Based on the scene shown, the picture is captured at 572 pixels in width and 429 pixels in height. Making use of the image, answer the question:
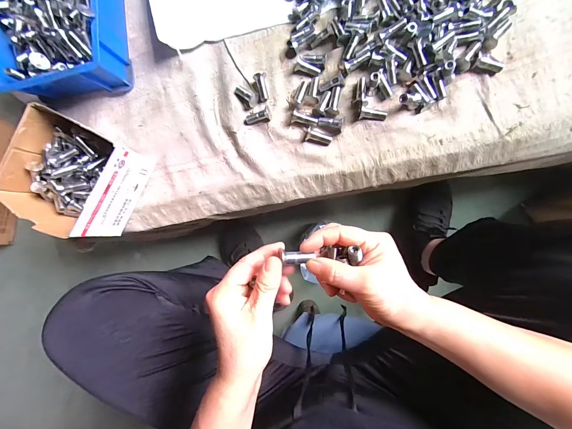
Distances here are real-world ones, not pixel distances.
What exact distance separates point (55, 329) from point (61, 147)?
25.0cm

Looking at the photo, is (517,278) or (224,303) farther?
(517,278)

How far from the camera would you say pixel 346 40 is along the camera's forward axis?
14.44 inches

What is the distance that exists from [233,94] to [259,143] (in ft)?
0.273

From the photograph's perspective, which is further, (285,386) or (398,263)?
(285,386)

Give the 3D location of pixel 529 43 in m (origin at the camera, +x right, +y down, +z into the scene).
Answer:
(0.303, -0.212, 0.340)

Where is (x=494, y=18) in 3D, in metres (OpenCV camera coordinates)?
(0.258, -0.242, 0.340)

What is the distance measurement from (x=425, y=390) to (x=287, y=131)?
0.385 metres

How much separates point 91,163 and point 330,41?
376 millimetres

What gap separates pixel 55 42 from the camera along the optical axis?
1.187ft

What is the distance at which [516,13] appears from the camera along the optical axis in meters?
0.340

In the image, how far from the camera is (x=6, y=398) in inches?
36.74

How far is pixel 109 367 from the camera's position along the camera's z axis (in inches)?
13.24

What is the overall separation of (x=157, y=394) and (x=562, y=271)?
479mm

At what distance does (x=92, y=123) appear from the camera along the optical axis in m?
0.446

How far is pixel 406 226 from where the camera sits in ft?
1.975

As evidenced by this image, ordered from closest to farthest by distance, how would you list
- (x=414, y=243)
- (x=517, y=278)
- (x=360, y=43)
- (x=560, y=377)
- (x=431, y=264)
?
(x=560, y=377) → (x=517, y=278) → (x=360, y=43) → (x=431, y=264) → (x=414, y=243)

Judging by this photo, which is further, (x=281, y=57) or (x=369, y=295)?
(x=281, y=57)

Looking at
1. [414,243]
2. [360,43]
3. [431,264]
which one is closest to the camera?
[360,43]

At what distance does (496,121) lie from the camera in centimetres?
34.2

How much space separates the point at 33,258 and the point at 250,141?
3.014ft

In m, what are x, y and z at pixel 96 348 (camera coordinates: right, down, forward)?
(-0.231, 0.164, 0.334)

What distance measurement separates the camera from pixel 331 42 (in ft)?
1.250
